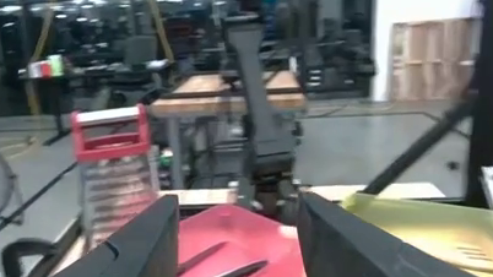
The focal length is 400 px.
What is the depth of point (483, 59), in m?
0.612
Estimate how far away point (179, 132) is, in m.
2.166
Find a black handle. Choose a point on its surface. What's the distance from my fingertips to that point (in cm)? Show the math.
Where the fingertips would meet: at (244, 212), depth: about 11.0 cm
Black handle: at (26, 248), depth: about 67.5 cm
Forward = object depth - fingertip depth = 67.5 - 11.0 = 56.5 cm
Right of the fingertips: about -32.0 cm
Down from the fingertips: about 16.1 cm
Distance = sqrt(forward^2 + right^2 + down^2) = sqrt(56.5^2 + (-32.0)^2 + 16.1^2) = 66.9 cm
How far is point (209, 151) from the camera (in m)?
3.416
